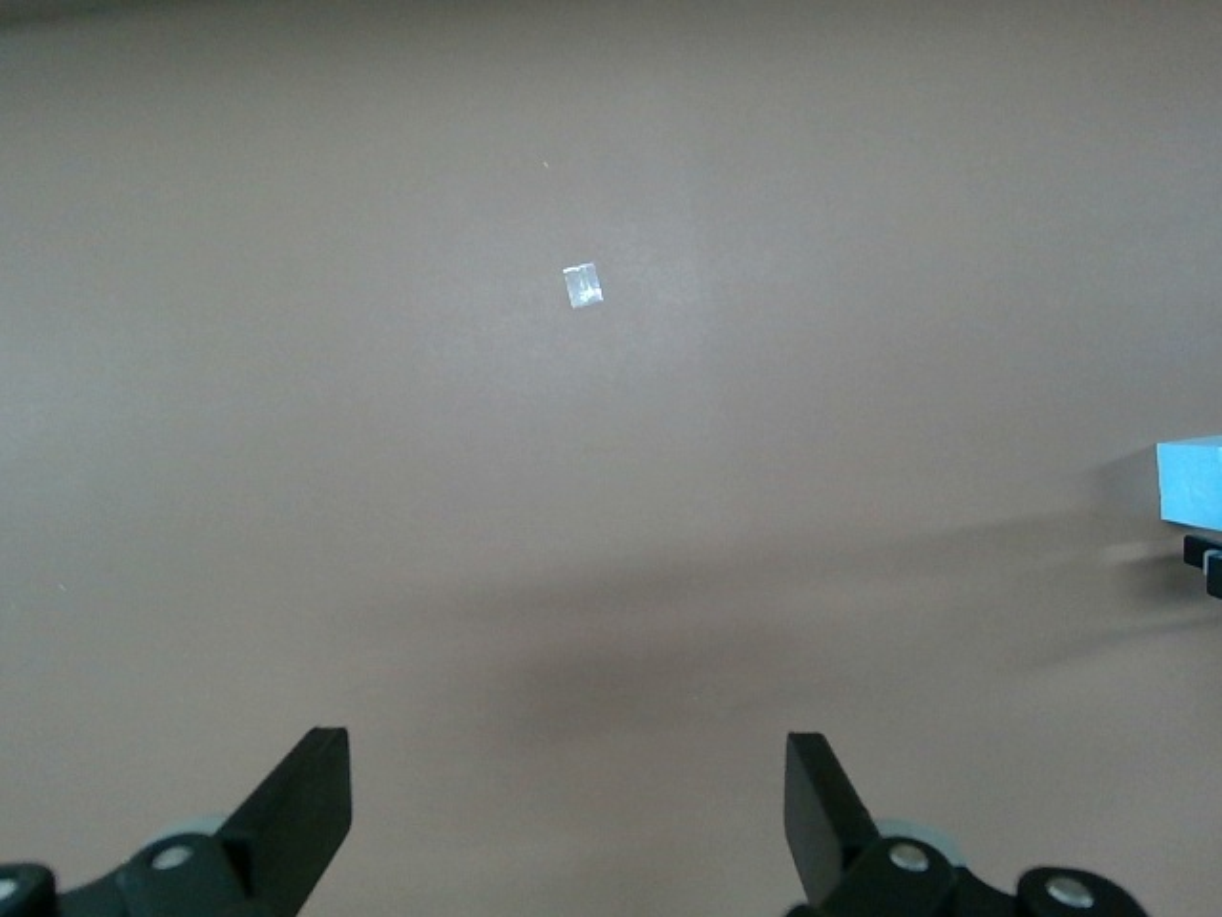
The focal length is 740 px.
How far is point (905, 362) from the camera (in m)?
0.561
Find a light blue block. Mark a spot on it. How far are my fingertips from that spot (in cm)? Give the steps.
Where the fingertips would meet: pixel (570, 746), depth: about 16.4 cm
Light blue block: pixel (1190, 463), depth: about 54.9 cm
Forward = object depth - fingertip depth = 54.9 - 16.4 = 38.5 cm
Right of the fingertips: about 44.0 cm
Down from the fingertips: about -6.5 cm
Total distance = sqrt(forward^2 + right^2 + down^2) = sqrt(38.5^2 + 44.0^2 + (-6.5)^2) = 58.8 cm
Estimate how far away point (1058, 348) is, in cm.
55.8
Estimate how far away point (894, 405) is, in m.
0.564
